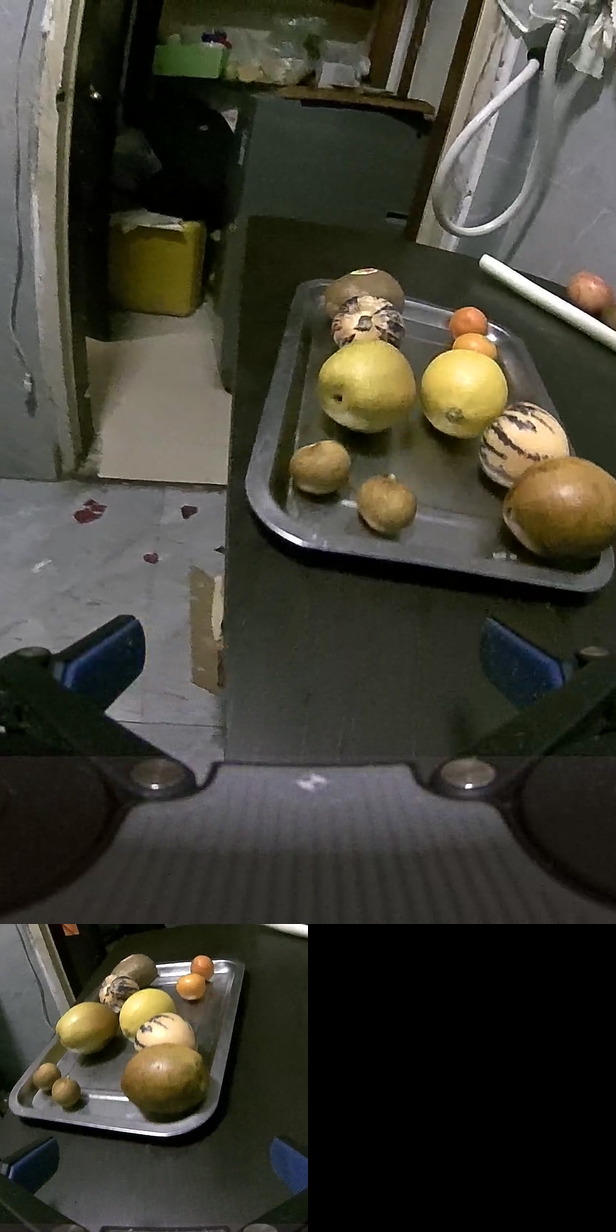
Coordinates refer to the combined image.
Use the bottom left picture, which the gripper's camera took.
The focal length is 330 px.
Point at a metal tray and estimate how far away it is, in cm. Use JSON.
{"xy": [226, 1029], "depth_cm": 31.4}
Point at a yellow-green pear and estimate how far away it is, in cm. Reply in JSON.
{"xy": [86, 1027], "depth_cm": 32.2}
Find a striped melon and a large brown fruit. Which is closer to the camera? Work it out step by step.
Striped melon: at (165, 1031), depth: about 27.2 cm
Large brown fruit: at (165, 1079), depth: about 22.7 cm
Comparison: 22.7 < 27.2
Answer: large brown fruit
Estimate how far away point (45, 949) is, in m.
1.016
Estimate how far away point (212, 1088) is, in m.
0.258
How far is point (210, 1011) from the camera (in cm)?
37.3
